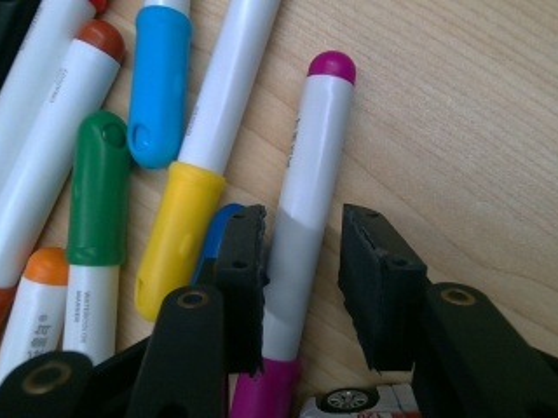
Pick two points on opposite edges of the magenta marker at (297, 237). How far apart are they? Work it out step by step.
Real size ≈ 1.3 cm
Opposite edges: (274, 232), (320, 242)
Apparent size = √((320 - 274)² + (242 - 232)²) = 47 px
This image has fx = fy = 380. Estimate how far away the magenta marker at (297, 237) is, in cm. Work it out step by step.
Depth = focal length · real size / apparent size = 380 · 1.3 / 47 = 10.5 cm
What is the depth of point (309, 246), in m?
0.107
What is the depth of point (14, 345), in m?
0.111
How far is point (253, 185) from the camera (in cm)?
12.1
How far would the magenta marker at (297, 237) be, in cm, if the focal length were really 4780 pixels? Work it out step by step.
Depth = focal length · real size / apparent size = 4780 · 1.3 / 47 = 132.2 cm
